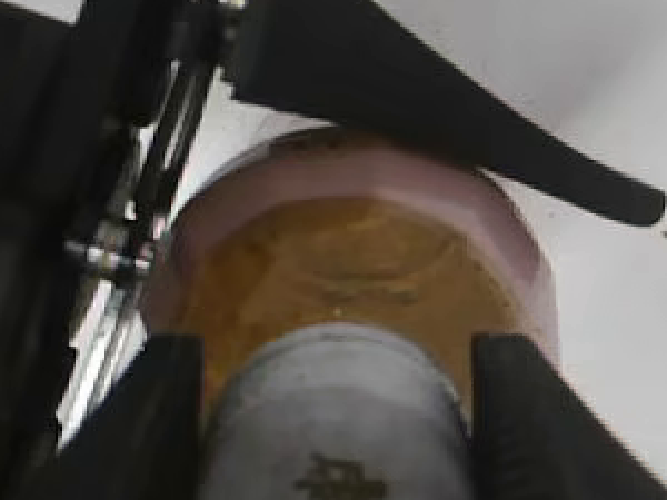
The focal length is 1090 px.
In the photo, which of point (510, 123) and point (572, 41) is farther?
point (572, 41)

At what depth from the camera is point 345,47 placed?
14.9 cm

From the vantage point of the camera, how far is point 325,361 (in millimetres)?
112

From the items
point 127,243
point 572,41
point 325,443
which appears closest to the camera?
point 325,443

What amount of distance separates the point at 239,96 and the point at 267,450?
0.06m

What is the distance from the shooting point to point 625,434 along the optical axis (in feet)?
1.09

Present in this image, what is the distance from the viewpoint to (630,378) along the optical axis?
33.0 centimetres

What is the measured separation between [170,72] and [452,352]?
5.7 centimetres

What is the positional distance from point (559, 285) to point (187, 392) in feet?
0.77

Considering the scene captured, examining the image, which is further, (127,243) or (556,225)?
(556,225)

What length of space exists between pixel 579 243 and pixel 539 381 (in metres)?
0.22

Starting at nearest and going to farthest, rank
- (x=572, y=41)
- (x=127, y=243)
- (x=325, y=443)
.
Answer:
1. (x=325, y=443)
2. (x=127, y=243)
3. (x=572, y=41)

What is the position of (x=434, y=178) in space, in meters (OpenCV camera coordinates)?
(0.015, -0.010, 0.158)

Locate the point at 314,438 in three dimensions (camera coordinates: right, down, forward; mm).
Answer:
(-2, 19, 109)

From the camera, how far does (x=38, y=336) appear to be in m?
0.14

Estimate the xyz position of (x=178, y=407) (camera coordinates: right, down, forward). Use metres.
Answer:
(-0.014, 0.014, 0.102)

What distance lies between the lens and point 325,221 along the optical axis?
0.15m

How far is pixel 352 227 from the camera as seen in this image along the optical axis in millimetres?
152

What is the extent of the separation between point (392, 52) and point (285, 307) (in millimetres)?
38

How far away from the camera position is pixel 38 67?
5.49 inches

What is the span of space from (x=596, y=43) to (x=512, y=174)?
0.17m

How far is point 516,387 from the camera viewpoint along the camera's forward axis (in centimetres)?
10.3
